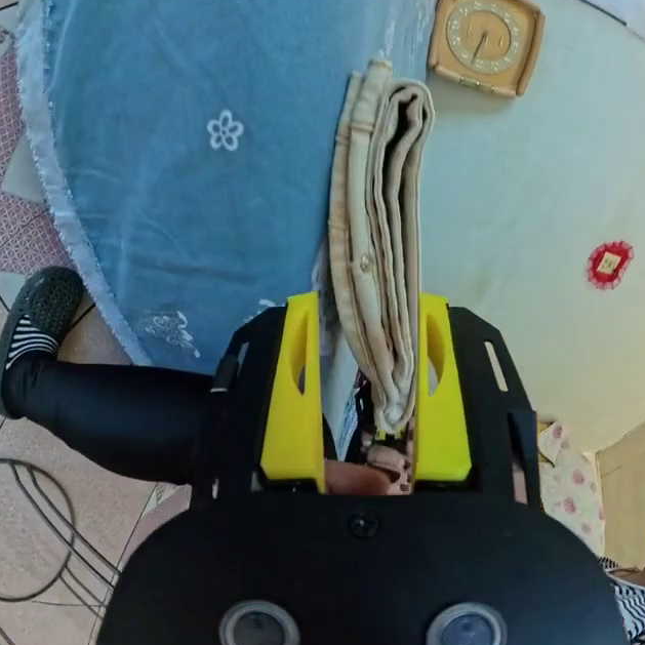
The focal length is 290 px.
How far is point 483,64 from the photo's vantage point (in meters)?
0.647

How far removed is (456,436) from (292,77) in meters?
0.190

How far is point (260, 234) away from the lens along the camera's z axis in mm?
202

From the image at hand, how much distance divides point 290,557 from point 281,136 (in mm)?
193

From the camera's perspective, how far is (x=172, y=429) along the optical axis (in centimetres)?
27.0

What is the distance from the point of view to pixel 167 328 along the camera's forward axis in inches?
12.63

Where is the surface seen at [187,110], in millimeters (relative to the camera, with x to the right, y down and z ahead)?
(-88, -127, 138)

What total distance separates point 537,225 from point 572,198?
8.42 inches

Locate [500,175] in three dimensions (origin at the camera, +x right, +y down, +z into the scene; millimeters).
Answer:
(738, -624, 963)

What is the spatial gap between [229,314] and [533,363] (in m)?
2.041

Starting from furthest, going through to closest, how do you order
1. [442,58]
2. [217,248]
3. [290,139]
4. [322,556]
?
[442,58] → [217,248] → [290,139] → [322,556]

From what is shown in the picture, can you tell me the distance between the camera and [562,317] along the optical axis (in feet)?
4.262

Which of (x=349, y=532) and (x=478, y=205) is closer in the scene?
(x=349, y=532)

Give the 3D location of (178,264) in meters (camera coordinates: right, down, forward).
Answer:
(-0.128, -0.050, 0.236)

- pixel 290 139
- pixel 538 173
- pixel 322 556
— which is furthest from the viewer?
pixel 538 173

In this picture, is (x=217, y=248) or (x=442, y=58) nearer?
(x=217, y=248)

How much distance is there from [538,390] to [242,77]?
243.7cm

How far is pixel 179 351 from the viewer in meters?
0.351

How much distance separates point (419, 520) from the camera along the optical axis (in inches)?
1.86

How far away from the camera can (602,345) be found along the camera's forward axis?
1.307m

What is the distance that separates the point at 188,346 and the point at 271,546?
0.326m

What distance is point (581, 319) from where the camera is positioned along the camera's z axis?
125.6 centimetres
